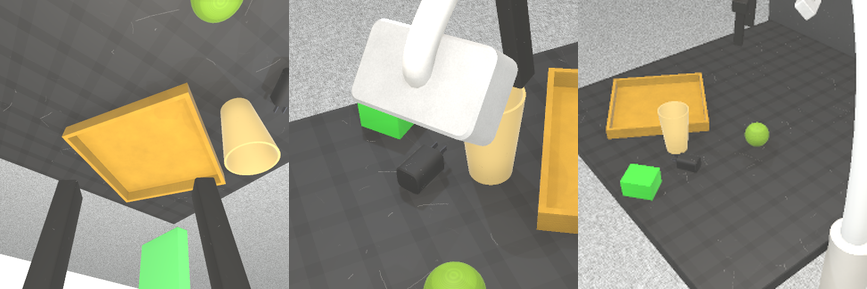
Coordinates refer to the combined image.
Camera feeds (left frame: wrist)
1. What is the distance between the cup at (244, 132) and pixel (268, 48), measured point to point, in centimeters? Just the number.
11.9
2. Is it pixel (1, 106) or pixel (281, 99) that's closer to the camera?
pixel (281, 99)
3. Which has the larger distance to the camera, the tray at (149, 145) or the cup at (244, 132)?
tray
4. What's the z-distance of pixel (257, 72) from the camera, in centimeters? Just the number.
34.3
